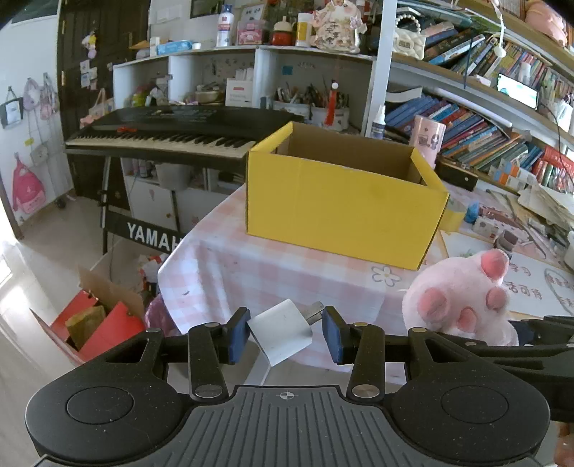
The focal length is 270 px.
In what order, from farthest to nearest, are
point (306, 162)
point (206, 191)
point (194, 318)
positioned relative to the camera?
point (206, 191)
point (194, 318)
point (306, 162)

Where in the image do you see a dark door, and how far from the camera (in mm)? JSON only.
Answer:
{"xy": [100, 54], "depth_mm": 1043}

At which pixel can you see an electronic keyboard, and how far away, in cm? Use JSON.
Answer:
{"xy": [172, 133], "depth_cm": 71.4}

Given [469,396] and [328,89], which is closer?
[469,396]

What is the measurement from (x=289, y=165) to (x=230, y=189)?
0.858 m

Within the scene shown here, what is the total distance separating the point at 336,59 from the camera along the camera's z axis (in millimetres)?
848

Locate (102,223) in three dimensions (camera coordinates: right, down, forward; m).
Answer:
(-0.884, -0.113, 1.045)

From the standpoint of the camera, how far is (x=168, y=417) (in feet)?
0.155

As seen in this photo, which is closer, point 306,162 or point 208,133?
point 306,162

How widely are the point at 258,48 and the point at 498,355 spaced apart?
0.969 m

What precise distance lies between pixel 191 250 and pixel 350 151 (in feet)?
1.059

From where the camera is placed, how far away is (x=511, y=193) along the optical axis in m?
0.654

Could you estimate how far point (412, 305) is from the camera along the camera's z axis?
0.515 feet

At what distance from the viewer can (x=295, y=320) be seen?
133mm

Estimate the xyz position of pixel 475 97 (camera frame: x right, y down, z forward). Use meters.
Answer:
(0.647, -0.521, 0.649)

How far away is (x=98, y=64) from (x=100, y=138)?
1038 mm

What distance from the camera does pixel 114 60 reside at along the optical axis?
105.6 cm

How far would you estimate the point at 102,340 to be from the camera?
2.130 feet

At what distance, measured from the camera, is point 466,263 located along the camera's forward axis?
15.5 cm
